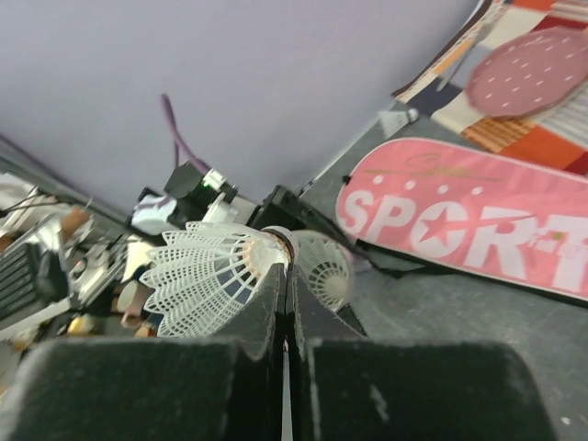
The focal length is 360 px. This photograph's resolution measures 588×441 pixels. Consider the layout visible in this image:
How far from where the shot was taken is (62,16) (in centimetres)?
58.6

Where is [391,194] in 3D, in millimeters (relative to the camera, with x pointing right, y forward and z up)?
(194, 699, 53)

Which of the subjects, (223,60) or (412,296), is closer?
(412,296)

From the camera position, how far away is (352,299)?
662 mm

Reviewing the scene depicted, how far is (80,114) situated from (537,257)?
0.809m

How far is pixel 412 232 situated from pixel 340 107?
1.294 feet

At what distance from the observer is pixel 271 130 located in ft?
2.792

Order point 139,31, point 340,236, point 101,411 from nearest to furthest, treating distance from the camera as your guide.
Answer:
point 101,411 < point 340,236 < point 139,31

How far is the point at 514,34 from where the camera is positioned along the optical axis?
27.82 inches

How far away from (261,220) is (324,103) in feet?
1.824

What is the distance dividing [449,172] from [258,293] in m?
0.613

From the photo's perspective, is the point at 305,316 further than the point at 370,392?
Yes

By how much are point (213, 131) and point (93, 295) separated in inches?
39.08

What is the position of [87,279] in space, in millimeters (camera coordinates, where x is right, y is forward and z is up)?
(-821, 1430, -234)

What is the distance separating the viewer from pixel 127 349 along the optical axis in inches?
1.32

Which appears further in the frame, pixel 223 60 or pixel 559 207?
pixel 223 60

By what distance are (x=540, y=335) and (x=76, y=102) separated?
0.843 meters

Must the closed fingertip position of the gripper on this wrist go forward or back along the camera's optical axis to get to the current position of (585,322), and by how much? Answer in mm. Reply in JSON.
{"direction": "forward", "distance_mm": 285}

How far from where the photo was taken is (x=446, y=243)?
577 mm

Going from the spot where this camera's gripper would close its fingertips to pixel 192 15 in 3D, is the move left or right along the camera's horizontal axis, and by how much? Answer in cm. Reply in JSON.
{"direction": "left", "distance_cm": 18.2}

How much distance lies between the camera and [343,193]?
78.8cm

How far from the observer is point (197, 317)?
0.579 ft

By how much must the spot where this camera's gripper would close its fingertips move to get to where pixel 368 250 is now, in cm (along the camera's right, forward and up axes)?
(14.9, 53.9, -3.5)

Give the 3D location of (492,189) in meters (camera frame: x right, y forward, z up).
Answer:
(0.319, 0.567, 0.050)

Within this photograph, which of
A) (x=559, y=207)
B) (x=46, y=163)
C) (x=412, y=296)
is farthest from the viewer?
(x=46, y=163)

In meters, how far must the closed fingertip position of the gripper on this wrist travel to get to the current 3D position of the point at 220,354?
0.116

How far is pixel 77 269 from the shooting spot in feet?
4.599
